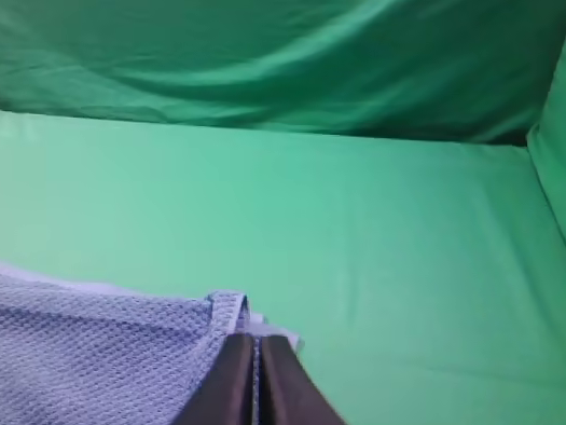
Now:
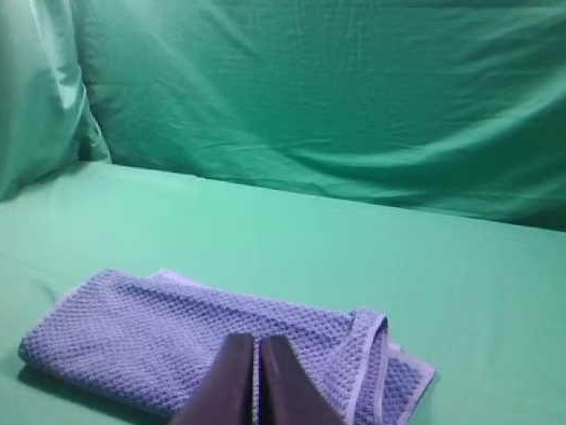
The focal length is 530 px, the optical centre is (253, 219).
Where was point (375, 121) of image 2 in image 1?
[204, 33]
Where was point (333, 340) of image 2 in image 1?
[194, 334]
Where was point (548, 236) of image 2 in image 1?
[389, 147]
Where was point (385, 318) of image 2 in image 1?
[244, 298]
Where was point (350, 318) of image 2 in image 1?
[209, 305]
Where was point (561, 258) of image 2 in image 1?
[403, 173]
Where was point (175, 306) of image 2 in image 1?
[6, 321]
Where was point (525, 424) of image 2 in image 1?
[384, 380]
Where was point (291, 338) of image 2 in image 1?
[149, 339]
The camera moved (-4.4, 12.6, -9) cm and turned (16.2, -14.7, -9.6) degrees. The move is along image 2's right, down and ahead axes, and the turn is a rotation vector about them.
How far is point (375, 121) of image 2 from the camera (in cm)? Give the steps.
Match in image 1: (204, 33)
Lens distortion: small
Without the rotation = (204, 33) rotated by (-16.2, 14.7, 9.6) degrees = (358, 194)
Disparity in y = 194 − 121 = 73 px
Pixels from centre = 194 − 219 = -25 px
Depth = (focal length × move down − pixels from centre × move ahead) / disparity = (530 × 12.6 − (-25) × (-9)) / 73 = (6678 − 225) / 73 = 6453 / 73 = 88.4 cm
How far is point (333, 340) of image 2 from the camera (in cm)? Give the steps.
Match in image 1: (194, 334)
Lens distortion: small
Without the rotation = (194, 334) rotated by (-16.2, 14.7, 9.6) degrees = (298, 505)
Disparity in y = 505 − 340 = 165 px
Pixels from centre = 505 − 219 = 286 px
Depth = (focal length × move down − pixels from centre × move ahead) / disparity = (530 × 12.6 − 286 × (-9)) / 165 = (6678 − (-2574)) / 165 = 9252 / 165 = 56.1 cm
